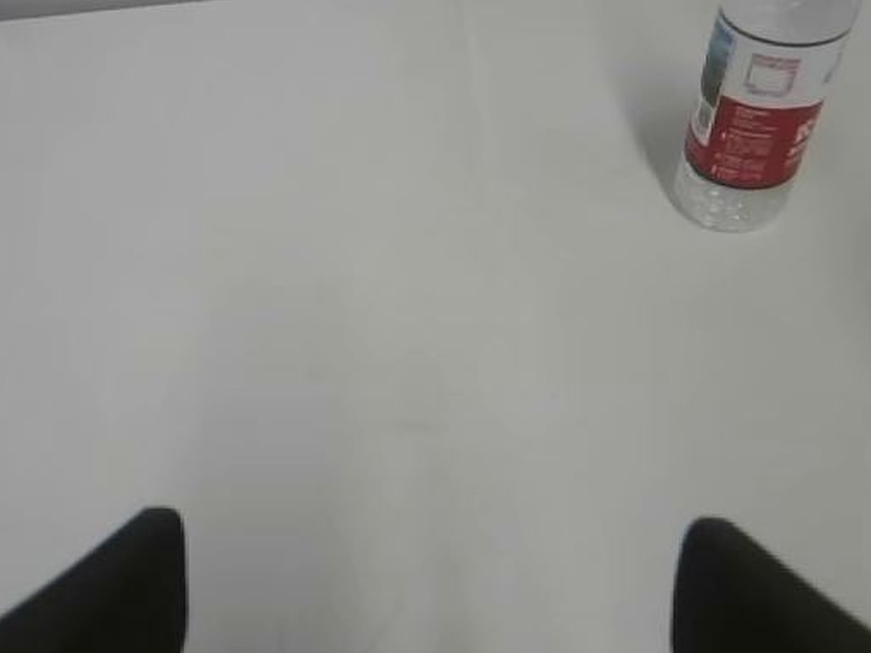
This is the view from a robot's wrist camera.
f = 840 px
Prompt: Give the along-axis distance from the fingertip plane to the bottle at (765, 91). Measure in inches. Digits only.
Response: 12.8

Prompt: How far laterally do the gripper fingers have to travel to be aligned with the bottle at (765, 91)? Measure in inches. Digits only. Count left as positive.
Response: -6.3

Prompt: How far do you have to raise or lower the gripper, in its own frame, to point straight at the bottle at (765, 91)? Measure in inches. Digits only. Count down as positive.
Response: -1.3

